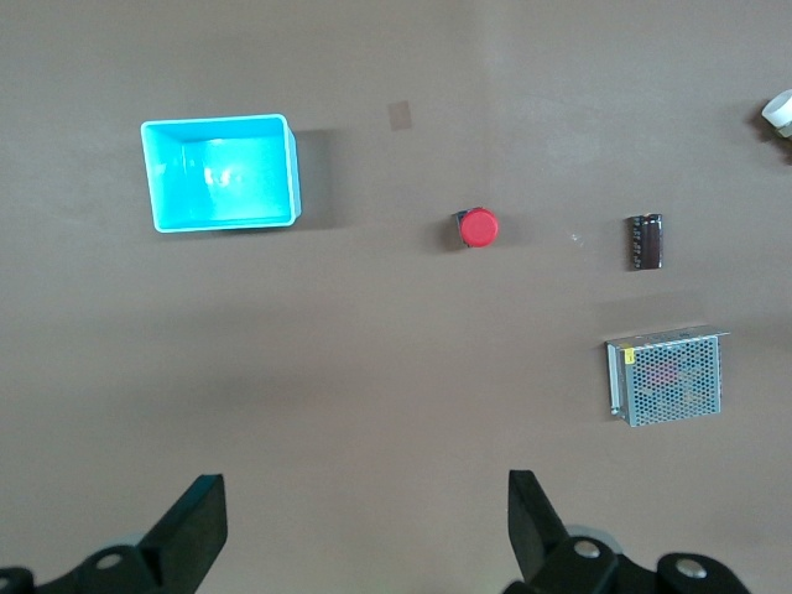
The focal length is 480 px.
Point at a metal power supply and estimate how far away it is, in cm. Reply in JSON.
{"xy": [663, 374], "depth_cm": 56.0}
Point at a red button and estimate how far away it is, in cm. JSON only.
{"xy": [479, 223], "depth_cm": 48.5}
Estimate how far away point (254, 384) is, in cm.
59.0
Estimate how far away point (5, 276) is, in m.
0.561
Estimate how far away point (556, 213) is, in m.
0.557
